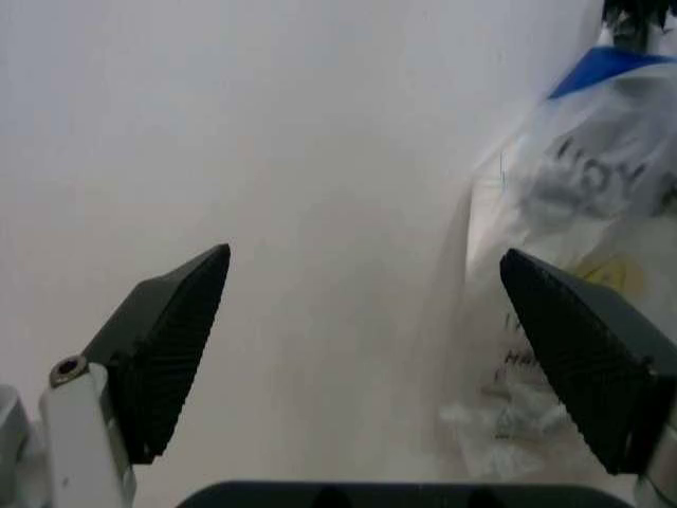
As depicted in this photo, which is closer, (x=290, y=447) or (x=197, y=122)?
(x=197, y=122)

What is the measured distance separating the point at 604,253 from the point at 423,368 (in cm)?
23.6

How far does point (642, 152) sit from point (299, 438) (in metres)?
0.49

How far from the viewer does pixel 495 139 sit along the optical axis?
39.5cm

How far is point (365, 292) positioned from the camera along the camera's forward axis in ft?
1.41

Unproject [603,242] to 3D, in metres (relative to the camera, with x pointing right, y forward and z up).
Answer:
(0.312, 0.398, 0.014)

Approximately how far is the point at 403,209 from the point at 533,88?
176 millimetres

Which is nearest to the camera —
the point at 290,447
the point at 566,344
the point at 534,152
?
the point at 566,344

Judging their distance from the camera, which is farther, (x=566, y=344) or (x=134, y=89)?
(x=134, y=89)

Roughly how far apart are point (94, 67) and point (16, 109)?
0.10m

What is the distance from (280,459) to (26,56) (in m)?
0.47

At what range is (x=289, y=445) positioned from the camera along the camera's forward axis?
475 mm

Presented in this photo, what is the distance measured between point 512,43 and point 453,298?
0.747 ft

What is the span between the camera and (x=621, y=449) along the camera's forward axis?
0.08 metres

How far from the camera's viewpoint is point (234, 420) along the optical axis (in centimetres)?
46.4

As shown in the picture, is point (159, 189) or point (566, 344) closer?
point (566, 344)

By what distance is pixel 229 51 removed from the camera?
36.9cm

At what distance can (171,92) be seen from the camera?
1.235 ft

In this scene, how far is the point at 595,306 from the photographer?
86mm

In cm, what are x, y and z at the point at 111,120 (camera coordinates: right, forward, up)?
(-25.2, 38.1, 11.6)

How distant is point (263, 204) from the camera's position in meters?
0.41

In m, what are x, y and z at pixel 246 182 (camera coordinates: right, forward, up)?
(-0.104, 0.399, 0.066)

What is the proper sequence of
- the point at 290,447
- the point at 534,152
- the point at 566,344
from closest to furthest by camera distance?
the point at 566,344 → the point at 534,152 → the point at 290,447
